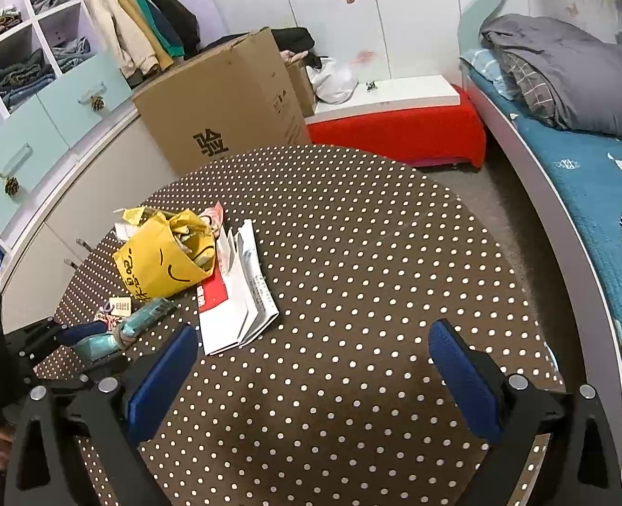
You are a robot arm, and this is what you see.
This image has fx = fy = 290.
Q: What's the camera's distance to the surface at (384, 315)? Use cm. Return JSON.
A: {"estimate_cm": 18.5}
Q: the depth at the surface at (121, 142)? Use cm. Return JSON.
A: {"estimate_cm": 74.7}
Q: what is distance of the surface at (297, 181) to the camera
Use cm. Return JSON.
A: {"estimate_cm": 30.7}
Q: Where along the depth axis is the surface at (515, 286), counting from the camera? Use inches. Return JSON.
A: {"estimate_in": 6.4}
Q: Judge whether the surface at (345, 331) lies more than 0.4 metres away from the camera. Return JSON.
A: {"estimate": false}
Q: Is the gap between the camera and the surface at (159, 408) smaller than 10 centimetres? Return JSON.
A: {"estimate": true}
